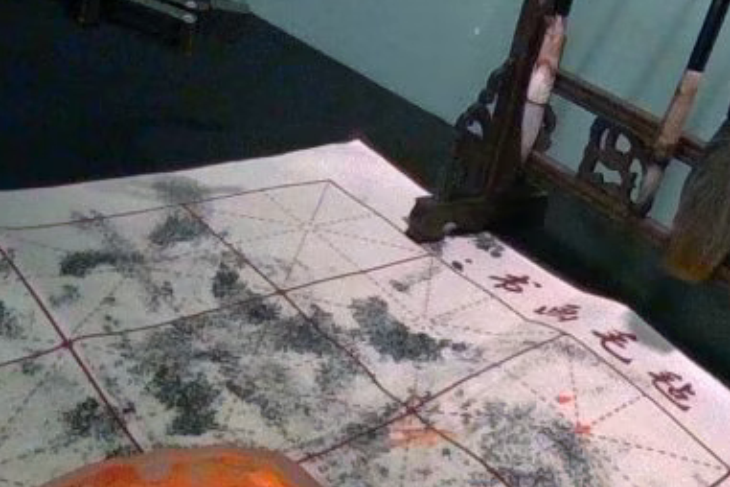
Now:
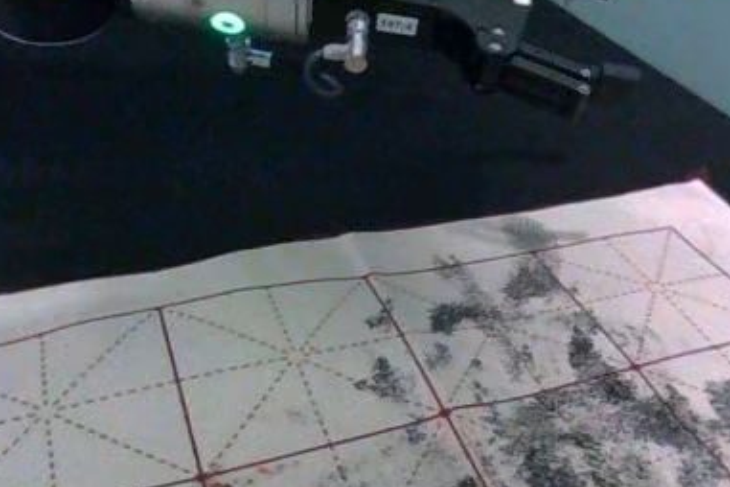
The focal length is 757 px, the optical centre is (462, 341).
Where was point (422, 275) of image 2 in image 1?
[56, 228]
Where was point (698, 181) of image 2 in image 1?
[357, 141]
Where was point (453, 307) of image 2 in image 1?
[89, 254]
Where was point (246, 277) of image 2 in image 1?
out of view
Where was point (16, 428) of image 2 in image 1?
out of view
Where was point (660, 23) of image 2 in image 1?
[326, 12]
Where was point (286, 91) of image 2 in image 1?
out of view
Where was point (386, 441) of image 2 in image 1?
out of view
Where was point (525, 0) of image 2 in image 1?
out of view
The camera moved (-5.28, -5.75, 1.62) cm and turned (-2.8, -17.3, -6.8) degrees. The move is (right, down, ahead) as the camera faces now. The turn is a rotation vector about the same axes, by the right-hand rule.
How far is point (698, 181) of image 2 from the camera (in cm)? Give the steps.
Match in image 1: (357, 141)
Lens distortion: small
Without the rotation = (357, 141) rotated by (2.8, 17.3, 6.8) degrees = (615, 101)
Disparity in x = 615 - 698 = -83 px
Pixels from centre = 615 - 462 = 153 px
Depth = (focal length * move right - pixels from centre * move ahead) / disparity = (757 * (-5.28) - 153 * 1.62) / (-83) = (-3996.96 - 247.86) / (-83) = -4244.82 / (-83) = 51.1 cm
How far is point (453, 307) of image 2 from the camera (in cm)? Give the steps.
Match in image 1: (89, 254)
Lens distortion: small
Without the rotation = (89, 254) rotated by (2.8, 17.3, 6.8) degrees = (354, 199)
Disparity in y = 199 - 307 = -108 px
Pixels from centre = 199 - 341 = -142 px
Depth = (focal length * move down - pixels from centre * move ahead) / disparity = (757 * (-5.75) - (-142) * 1.62) / (-108) = (-4352.75 - (-230.04)) / (-108) = -4122.71 / (-108) = 38.2 cm
